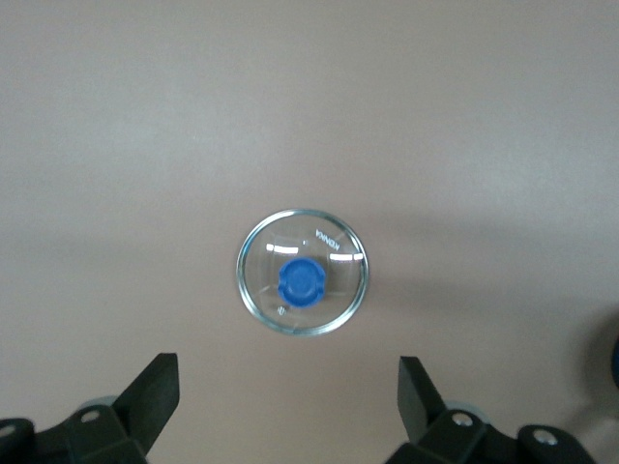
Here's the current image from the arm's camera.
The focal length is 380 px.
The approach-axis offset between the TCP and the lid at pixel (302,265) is 28.1cm.
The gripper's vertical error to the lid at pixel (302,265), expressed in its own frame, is 0.3cm up.
